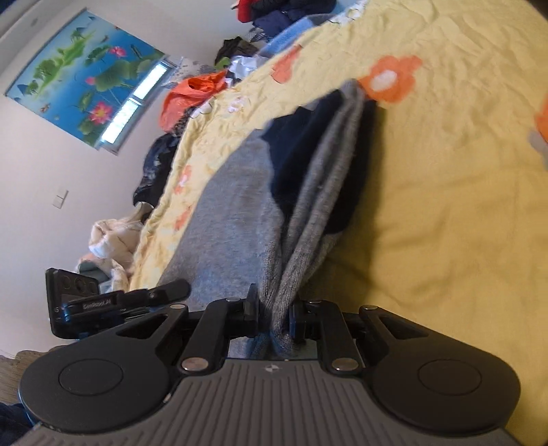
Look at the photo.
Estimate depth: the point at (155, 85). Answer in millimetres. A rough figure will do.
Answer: 2043
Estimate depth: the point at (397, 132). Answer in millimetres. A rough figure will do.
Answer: 179
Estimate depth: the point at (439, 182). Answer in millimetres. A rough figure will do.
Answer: 134
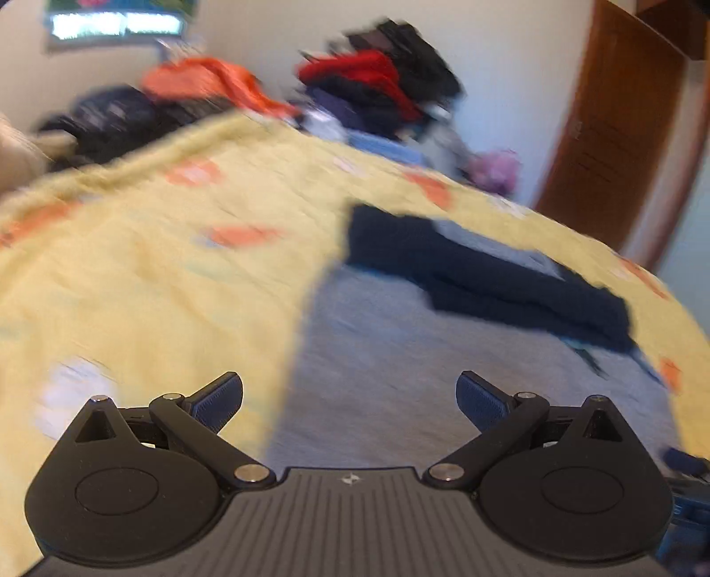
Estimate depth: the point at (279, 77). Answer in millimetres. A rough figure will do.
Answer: 2170
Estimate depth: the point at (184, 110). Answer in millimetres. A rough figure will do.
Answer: 590
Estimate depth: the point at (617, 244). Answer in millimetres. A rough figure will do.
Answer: 1975
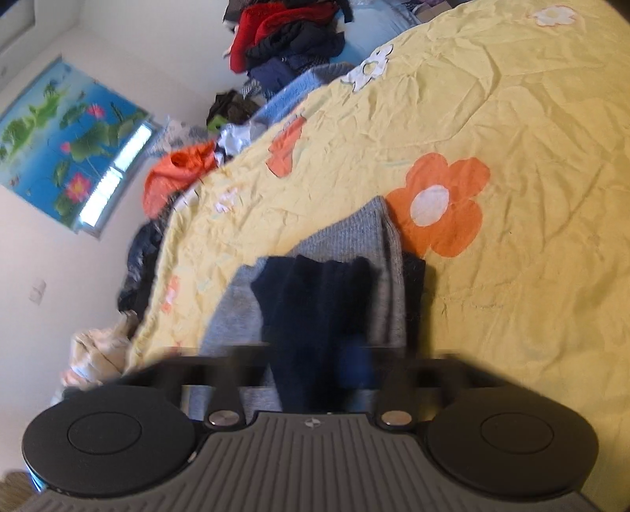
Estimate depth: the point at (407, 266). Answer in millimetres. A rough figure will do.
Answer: 174
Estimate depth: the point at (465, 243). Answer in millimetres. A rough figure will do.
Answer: 159
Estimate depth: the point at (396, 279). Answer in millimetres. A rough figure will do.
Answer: 170
